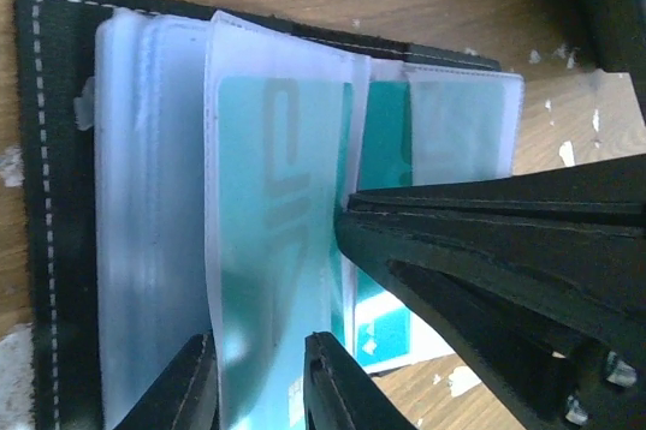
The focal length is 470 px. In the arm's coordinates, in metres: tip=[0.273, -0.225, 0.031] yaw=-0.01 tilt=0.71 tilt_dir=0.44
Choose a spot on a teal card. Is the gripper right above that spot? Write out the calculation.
Teal card: pixel (267, 177)
Where the gripper would land: (254, 356)
Gap right in the picture ≈ 0.006 m
Gap up in the picture ≈ 0.037 m
Picture right, in the arm's axes = (cos(yaw), sin(yaw)) = (cos(-0.01), sin(-0.01)) = (1.000, -0.010)
Picture up, in the arm's axes = (-sin(yaw), cos(yaw)) = (0.010, 1.000)
Move = gap right * picture right + gap up * picture up = 0.006 * (1.000, -0.010) + 0.037 * (0.010, 1.000) = (0.006, 0.037) m
Target = tip + move = (0.273, -0.225) + (0.006, 0.037) = (0.279, -0.188) m
Length of the move = sqrt(0.006^2 + 0.037^2) = 0.037 m
Lined up (within 0.02 m)? 0.037 >= 0.02, so no
